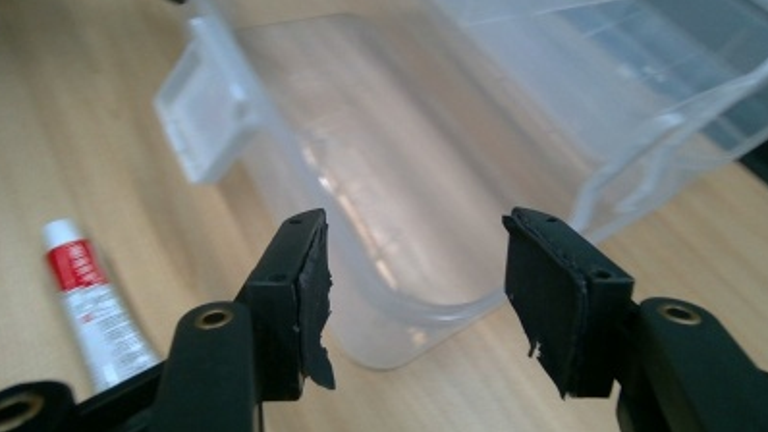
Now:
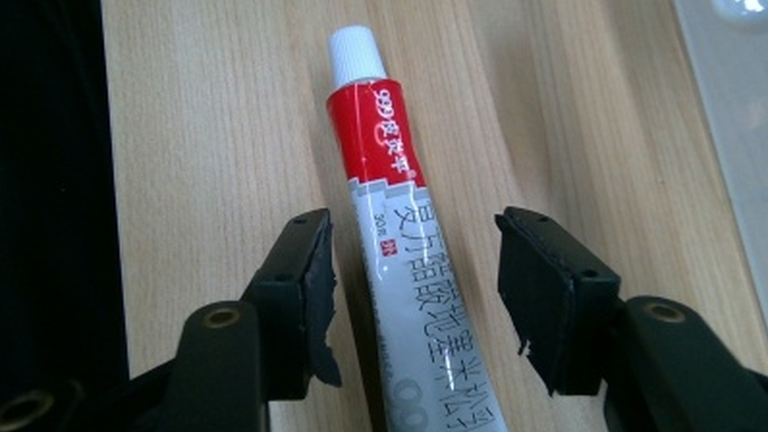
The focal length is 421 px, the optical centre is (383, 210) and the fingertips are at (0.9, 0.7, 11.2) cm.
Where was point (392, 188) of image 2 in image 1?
[87, 289]
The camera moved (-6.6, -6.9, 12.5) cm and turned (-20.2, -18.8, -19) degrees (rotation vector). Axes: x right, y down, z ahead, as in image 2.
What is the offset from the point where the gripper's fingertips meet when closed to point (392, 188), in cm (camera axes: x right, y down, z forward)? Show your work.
In image 1: (87, 289)
Lens distortion: small
With the camera's turn undone = (87, 289) rotated by (20.2, 18.8, 19) degrees = (268, 72)
Parallax in x = 268 − 392 = -124 px
Pixels from centre = 268 − 383 = -115 px
Depth = (focal length × move right − pixels from centre × move ahead) ÷ parallax = (421 × (-6.6) − (-115) × 12.5) ÷ (-124) = (-2778.6 − (-1437.5)) ÷ (-124) = -1341.1 ÷ (-124) = 10.8 cm
Right of the camera = (x − centre x) × depth ÷ focal length = (392 − 383) × 10.8 ÷ 421 = 0.2 cm
Down from the camera = (y − centre y) × depth ÷ focal length = (188 − 210) × 10.8 ÷ 421 = -0.6 cm
From the fingertips = (right, down, depth) − fingertips = (0.2, -0.6, 10.8) − (0.9, 0.7, 11.2) = (-0.7, -1.3, -0.4) cm
If I closed now, would that point be between the fingertips? maybe
